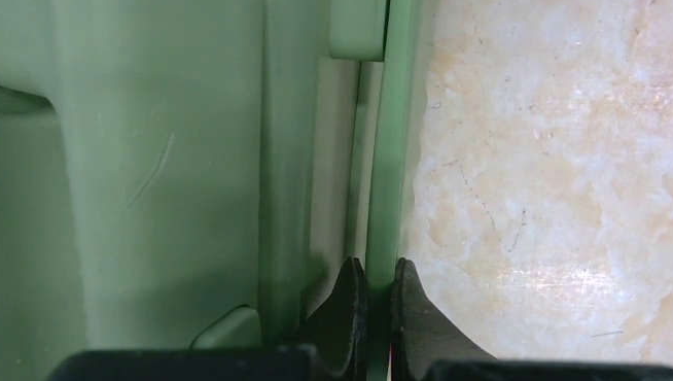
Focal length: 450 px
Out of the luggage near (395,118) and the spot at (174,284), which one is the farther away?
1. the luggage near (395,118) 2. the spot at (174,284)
1
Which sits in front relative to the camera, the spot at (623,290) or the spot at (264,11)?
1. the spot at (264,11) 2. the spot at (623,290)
1
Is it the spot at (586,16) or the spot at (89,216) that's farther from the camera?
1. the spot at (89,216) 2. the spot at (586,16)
2
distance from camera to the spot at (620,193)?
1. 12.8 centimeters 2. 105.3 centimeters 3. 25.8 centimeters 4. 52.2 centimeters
3
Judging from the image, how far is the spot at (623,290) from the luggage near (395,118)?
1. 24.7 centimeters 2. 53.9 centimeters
1
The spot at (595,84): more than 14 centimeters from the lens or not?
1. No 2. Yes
2
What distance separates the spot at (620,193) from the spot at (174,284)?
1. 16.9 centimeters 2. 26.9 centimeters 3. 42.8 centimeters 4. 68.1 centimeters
2
